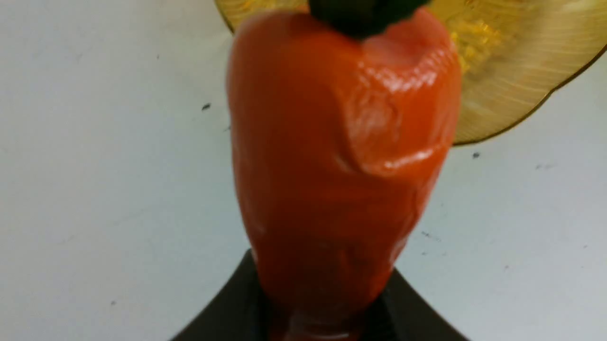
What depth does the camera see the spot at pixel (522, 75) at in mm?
Roughly 275 millimetres.

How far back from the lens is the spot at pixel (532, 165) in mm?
Maybe 293 millimetres.

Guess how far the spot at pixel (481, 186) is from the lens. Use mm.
The depth is 294 millimetres.

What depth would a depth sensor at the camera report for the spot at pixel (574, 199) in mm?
296 millimetres from the camera.

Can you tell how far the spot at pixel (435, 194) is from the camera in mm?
Roughly 294 millimetres.

